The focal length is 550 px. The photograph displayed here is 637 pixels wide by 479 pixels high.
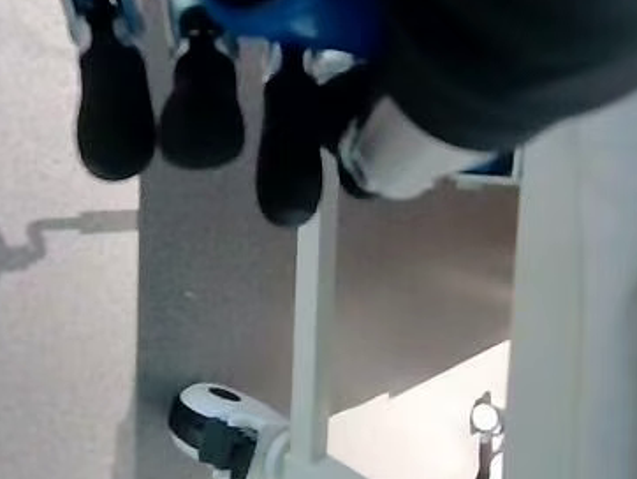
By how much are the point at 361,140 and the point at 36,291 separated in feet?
1.65

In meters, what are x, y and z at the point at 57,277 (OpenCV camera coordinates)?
(-0.259, 0.037, 0.524)

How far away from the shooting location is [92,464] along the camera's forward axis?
56.9 centimetres

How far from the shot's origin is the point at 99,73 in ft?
0.38

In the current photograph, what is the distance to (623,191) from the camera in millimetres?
235

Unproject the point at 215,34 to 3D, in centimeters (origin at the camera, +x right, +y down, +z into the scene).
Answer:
(-2.5, -5.0, 13.1)

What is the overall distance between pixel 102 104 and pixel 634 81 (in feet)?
0.32

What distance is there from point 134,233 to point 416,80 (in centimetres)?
54.1

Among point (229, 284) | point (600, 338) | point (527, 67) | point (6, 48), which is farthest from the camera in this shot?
point (229, 284)

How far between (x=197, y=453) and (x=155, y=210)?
0.26 meters

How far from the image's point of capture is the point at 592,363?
247 mm

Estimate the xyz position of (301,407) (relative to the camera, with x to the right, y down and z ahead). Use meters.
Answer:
(-0.019, 0.169, 0.559)

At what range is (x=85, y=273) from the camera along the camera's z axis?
1.785 feet

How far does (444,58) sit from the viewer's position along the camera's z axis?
0.07 meters

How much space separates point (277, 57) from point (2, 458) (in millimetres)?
537

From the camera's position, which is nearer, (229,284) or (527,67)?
(527,67)

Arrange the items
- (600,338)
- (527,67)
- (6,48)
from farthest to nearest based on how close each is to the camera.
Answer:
(6,48)
(600,338)
(527,67)

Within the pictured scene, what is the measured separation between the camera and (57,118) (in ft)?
1.68

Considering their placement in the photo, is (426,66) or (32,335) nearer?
(426,66)

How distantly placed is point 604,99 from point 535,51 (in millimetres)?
15

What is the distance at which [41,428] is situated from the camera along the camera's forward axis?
530 mm

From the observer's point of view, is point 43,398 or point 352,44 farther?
point 43,398

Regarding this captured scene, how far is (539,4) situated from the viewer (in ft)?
0.20
